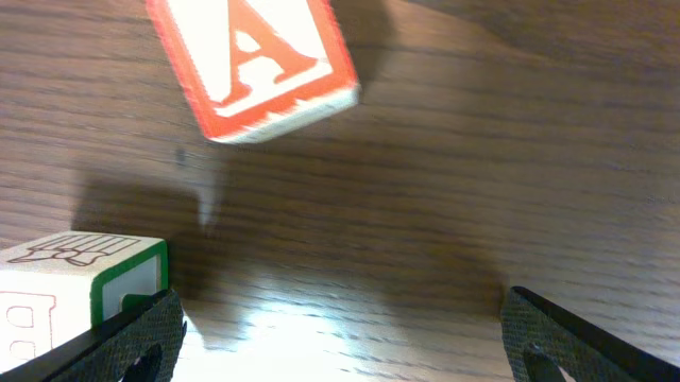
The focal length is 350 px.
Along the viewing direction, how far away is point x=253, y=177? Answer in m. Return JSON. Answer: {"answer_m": 0.095}
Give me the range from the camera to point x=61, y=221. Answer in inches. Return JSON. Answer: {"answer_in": 3.9}
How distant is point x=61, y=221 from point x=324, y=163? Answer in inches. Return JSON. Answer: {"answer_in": 3.1}
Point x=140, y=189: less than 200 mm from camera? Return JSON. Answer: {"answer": true}
